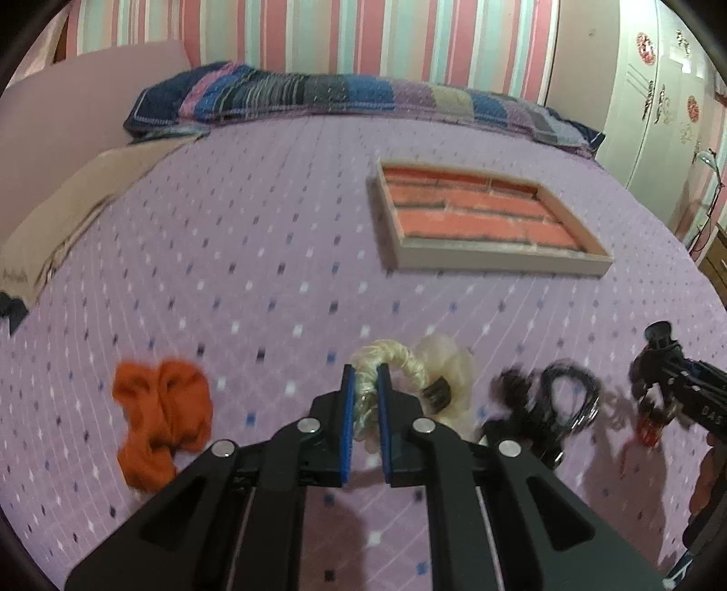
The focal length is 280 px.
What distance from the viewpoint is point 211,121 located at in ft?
2.591

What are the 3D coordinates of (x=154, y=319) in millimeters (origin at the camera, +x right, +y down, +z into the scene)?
(-201, 20, 212)

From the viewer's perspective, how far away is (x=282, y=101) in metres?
0.800

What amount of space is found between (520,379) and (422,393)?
9.9 cm

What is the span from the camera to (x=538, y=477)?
4.7 cm

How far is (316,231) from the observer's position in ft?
1.055

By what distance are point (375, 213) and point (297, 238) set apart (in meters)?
0.113

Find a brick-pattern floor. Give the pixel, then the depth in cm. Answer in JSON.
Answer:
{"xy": [481, 254], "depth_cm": 27.1}

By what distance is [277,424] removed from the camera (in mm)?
165

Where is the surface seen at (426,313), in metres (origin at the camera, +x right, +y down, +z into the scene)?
(0.054, 0.013, 0.243)

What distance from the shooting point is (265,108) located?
0.801 m

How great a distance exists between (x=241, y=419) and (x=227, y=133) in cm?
88.2

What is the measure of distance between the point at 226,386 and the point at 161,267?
0.190 meters

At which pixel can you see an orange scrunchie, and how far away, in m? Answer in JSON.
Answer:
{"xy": [159, 419], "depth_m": 0.103}

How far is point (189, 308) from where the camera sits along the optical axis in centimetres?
22.6

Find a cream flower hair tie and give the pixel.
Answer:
[409, 363]

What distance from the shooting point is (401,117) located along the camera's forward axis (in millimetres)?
856

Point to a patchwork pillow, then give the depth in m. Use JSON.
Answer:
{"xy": [317, 96], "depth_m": 0.809}

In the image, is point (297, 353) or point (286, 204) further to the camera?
point (286, 204)

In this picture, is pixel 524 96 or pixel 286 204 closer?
pixel 286 204
